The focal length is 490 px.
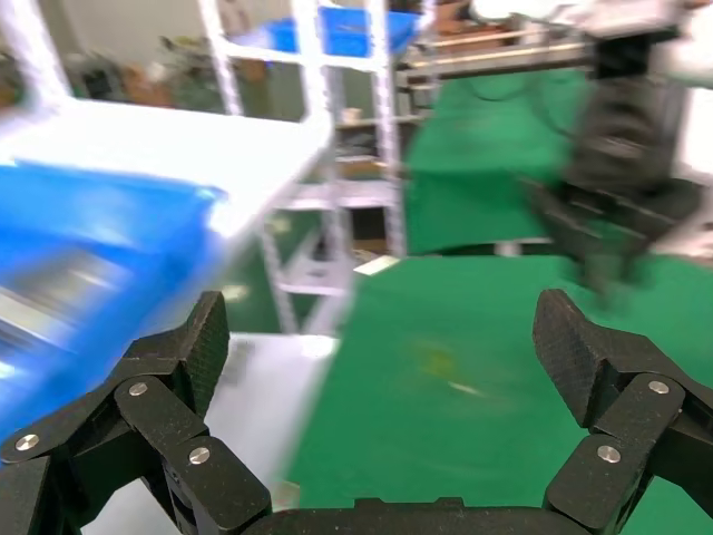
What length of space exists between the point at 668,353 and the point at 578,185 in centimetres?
40.0

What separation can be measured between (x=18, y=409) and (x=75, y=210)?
0.261 m

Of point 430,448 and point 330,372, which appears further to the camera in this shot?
point 330,372

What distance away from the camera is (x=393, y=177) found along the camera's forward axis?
1.380 meters

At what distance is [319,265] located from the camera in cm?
174.9

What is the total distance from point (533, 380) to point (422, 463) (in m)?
0.178

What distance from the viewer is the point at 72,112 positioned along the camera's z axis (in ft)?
2.898

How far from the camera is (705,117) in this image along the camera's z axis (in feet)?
4.766

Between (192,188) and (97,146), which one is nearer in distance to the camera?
(192,188)

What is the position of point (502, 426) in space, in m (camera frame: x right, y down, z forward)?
(0.163, 0.177, 0.541)

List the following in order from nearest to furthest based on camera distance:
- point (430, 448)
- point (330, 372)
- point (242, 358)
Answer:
1. point (430, 448)
2. point (330, 372)
3. point (242, 358)

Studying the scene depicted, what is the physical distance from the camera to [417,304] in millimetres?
750

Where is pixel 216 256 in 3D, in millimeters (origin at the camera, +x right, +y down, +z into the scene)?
(-127, -10, 437)

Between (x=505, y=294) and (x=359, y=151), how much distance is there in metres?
1.059

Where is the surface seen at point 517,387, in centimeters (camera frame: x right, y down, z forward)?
(19.3, 14.4, 58.5)

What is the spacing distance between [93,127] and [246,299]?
1.489 metres

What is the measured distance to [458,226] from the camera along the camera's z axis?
4.495 ft

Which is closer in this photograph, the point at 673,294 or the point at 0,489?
the point at 0,489

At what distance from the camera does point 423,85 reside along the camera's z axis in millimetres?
2404

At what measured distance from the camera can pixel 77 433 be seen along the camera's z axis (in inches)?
3.72

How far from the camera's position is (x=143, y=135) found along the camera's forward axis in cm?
75.6

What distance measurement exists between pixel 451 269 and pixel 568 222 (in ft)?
1.647

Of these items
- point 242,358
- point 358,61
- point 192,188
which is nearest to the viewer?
point 192,188
